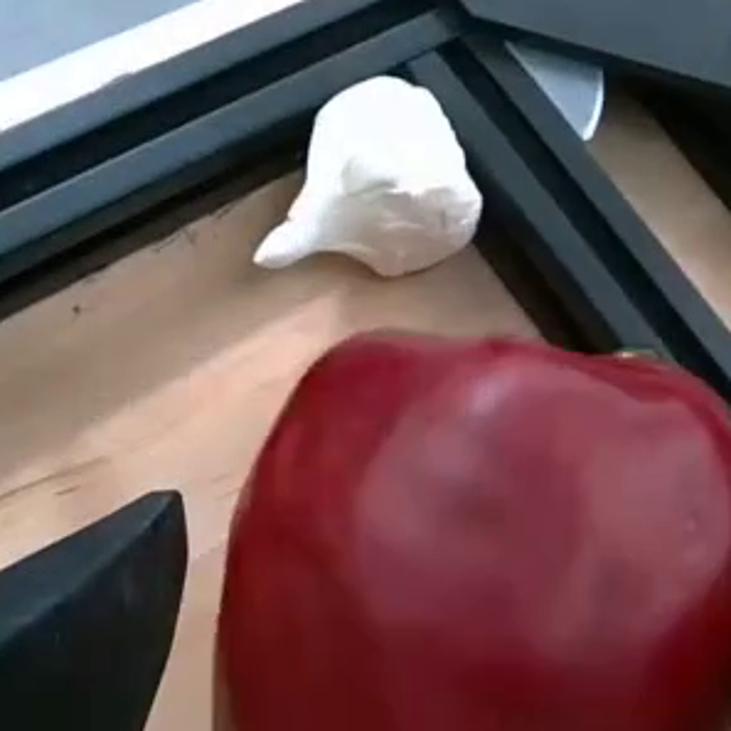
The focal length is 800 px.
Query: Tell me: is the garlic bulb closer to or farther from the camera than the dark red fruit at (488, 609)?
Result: Farther.
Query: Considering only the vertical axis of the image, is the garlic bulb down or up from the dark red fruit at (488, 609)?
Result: Up.
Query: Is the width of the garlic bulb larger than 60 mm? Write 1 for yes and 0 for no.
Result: 0
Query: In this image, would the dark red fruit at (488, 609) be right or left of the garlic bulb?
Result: Right.
